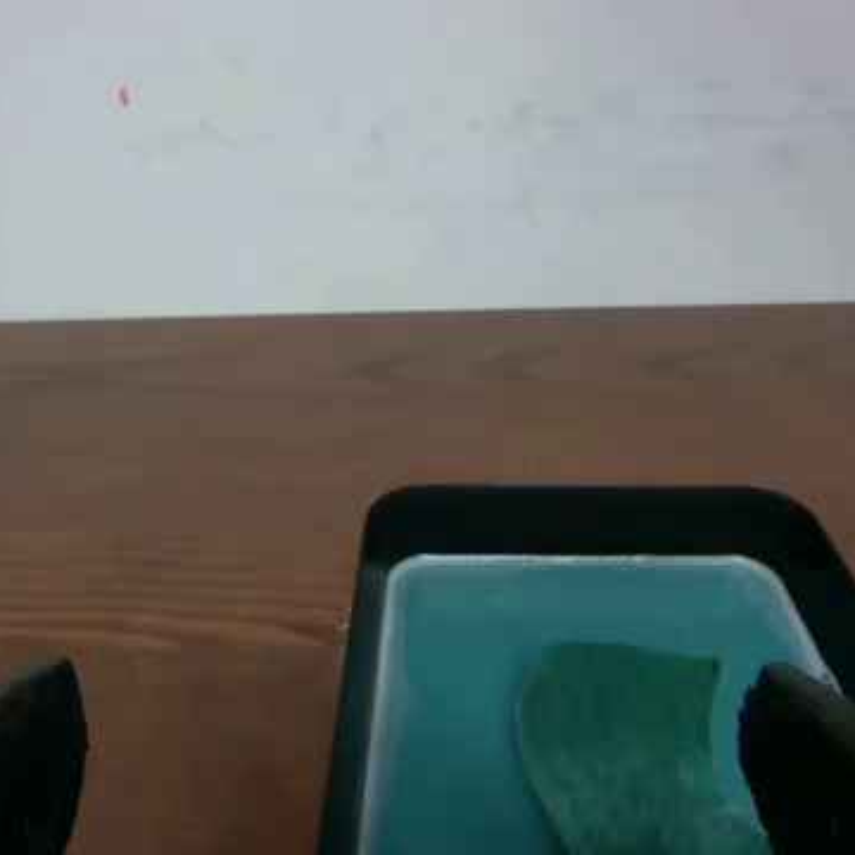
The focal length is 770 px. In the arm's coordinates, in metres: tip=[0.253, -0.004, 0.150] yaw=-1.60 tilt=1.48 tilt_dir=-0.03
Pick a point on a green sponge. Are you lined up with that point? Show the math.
Green sponge: pixel (616, 699)
Where the gripper would land if lowered straight down: below the picture
Error right in the picture ≈ 0.065 m
Error up in the picture ≈ 0.107 m
Picture right, in the arm's axes = (cos(yaw), sin(yaw)) = (cos(-1.60), sin(-1.60)) = (-0.029, -1.000)
Picture up, in the arm's axes = (-sin(yaw), cos(yaw)) = (1.000, -0.029)
Move = error right × picture right + error up × picture up = 0.065 × (-0.029, -1.000) + 0.107 × (1.000, -0.029) = (0.105, -0.068) m
New position = tip + move = (0.253, -0.004) + (0.105, -0.068) = (0.358, -0.072) m
Distance to move = √(0.105² + (-0.068)²) = 0.125 m
Lined up (within 0.02 m)? 0.125 ≥ 0.02, so no
